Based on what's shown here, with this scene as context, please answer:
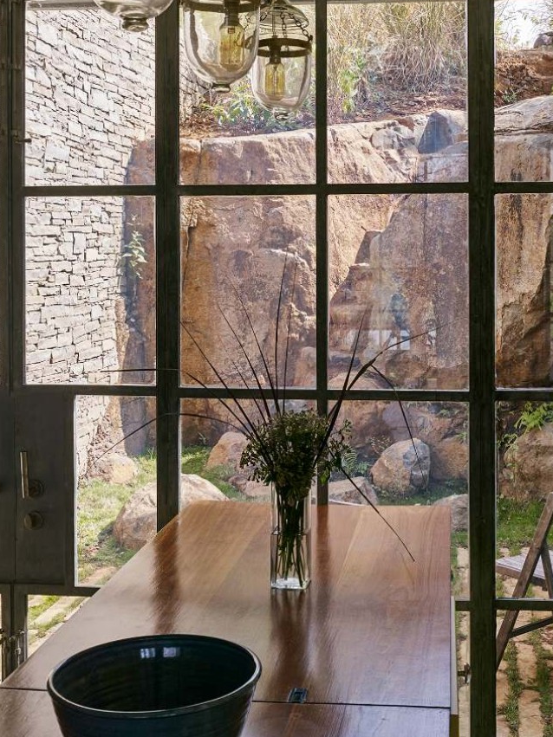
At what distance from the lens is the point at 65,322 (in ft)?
12.0

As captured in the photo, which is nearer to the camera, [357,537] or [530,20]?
[357,537]

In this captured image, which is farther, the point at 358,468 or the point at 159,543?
the point at 358,468

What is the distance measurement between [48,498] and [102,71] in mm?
1461

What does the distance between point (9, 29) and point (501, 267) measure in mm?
1830

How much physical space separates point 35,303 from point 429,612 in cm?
199

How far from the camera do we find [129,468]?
3.66 m

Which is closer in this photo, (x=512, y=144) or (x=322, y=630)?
(x=322, y=630)

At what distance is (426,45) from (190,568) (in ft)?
6.23

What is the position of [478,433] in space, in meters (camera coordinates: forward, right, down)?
(3.43, 0.66, 0.21)

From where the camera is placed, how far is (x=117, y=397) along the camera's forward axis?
365cm

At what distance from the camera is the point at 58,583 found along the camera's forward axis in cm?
370

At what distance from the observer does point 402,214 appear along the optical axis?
3467 mm

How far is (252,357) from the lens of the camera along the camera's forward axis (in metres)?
3.56

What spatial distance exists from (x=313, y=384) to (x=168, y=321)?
0.53m

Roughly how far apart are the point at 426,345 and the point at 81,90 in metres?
1.44

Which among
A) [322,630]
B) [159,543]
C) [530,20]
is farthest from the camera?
[530,20]

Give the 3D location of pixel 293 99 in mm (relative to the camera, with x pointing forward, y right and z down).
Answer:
(2436, 40, -617)

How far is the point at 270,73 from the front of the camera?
239cm

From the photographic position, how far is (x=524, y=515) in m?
3.45

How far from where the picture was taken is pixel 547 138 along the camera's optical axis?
3.37m

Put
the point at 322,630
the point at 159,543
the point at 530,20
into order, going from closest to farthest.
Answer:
the point at 322,630 < the point at 159,543 < the point at 530,20

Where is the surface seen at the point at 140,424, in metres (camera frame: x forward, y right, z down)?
(3.65, -0.46, 0.19)
